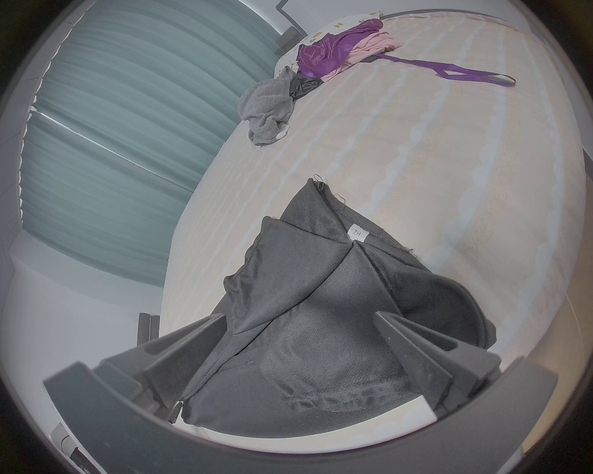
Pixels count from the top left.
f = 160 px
Q: how far away is pixel (292,335) from the camera in this shot
Tell me briefly.
A: 13.6 cm.
Q: What's the camera depth reading for pixel (258,123)? Tell me briefly.
A: Its depth is about 31.6 cm.
Q: does the camera sit more than 5 cm from pixel (274,363)
Answer yes or no.
A: Yes.
